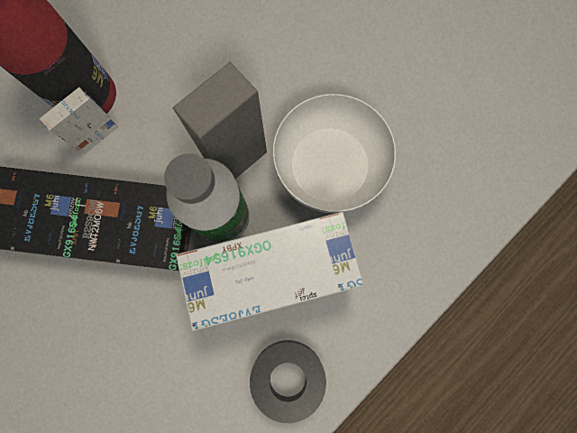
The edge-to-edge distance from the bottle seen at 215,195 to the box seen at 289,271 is 10 millimeters.
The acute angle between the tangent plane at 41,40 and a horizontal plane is 61°.
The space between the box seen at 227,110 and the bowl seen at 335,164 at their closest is 9 millimeters.
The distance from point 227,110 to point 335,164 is 152 millimeters.
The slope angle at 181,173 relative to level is 0°.
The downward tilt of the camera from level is 80°.
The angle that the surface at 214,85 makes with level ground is 0°.
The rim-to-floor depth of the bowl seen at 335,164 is 39 millimeters.
